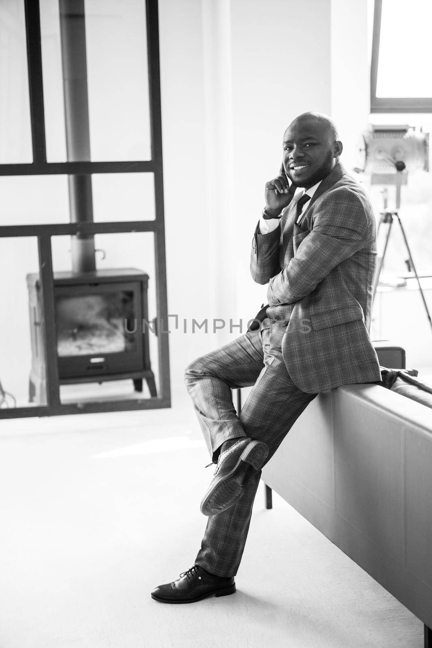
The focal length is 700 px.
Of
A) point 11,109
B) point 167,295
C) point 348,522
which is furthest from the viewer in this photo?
point 167,295

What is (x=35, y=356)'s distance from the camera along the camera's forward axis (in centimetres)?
384

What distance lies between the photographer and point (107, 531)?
245 cm

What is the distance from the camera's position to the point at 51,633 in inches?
72.5

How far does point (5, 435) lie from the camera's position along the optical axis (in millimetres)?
3646

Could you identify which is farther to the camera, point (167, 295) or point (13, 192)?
point (167, 295)

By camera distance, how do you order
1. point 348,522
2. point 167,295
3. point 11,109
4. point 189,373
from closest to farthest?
1. point 348,522
2. point 189,373
3. point 11,109
4. point 167,295

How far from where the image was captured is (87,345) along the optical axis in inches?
152

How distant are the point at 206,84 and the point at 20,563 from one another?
3.13 metres

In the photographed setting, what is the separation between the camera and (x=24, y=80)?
11.9ft

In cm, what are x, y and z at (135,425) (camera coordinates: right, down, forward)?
(-43, 54, 375)

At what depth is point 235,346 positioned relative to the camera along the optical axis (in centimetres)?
230

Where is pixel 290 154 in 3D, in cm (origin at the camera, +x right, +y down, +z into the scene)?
(22, -50, 205)

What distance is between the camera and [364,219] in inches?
75.3

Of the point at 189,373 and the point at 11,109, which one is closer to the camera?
the point at 189,373

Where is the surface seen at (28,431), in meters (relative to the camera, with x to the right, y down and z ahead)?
(-0.99, 0.57, 3.70)

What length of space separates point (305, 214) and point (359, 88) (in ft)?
7.92

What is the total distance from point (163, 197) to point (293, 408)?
7.03 ft

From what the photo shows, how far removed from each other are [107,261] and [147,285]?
0.26 metres

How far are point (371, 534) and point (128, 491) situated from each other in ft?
4.32

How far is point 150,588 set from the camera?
2.05 m

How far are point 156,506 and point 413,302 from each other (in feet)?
9.02

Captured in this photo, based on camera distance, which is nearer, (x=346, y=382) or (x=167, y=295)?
(x=346, y=382)
